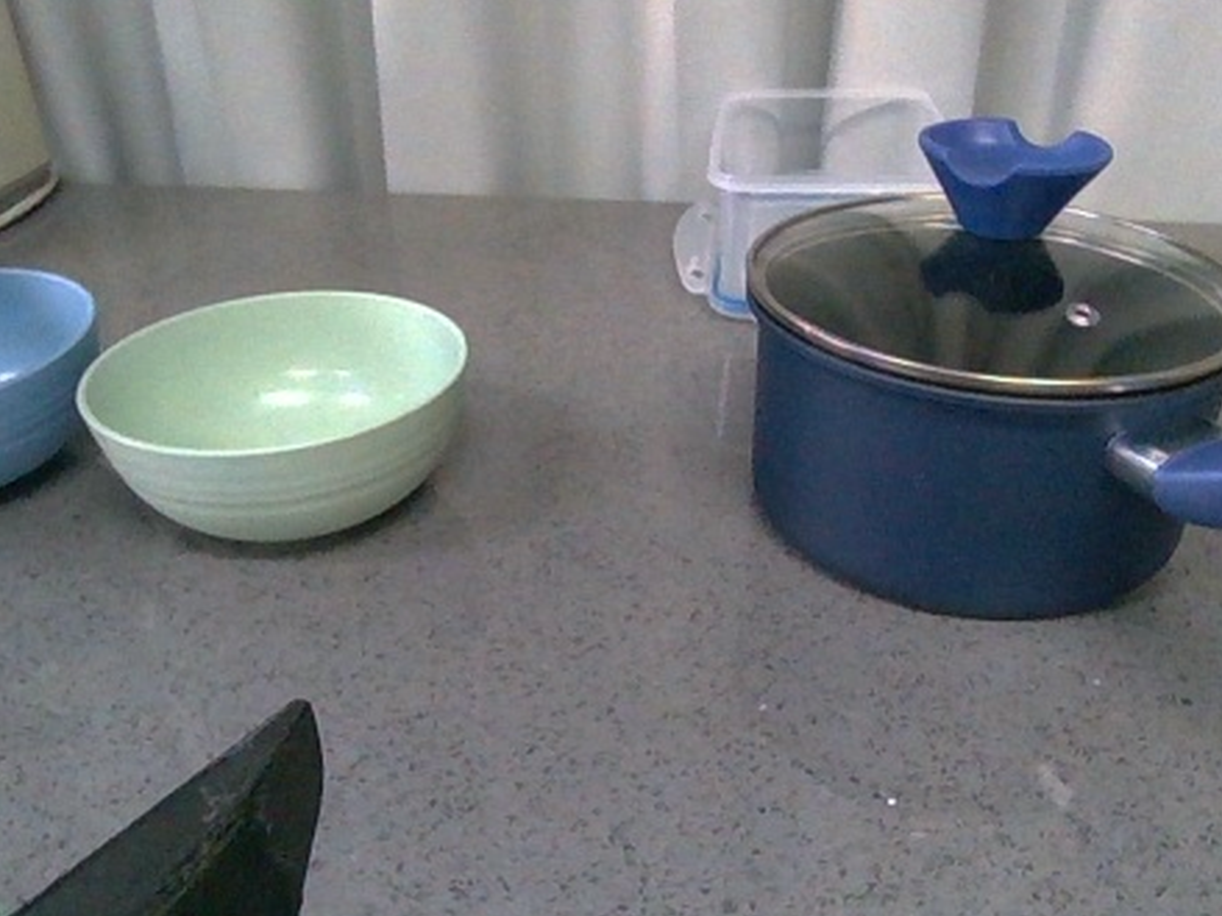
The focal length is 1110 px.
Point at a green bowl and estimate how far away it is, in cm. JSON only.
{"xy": [274, 399], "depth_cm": 45.7}
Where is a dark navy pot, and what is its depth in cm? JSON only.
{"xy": [997, 444], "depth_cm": 32.7}
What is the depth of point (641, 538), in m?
0.41
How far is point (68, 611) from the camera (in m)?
0.37
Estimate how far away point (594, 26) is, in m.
0.72
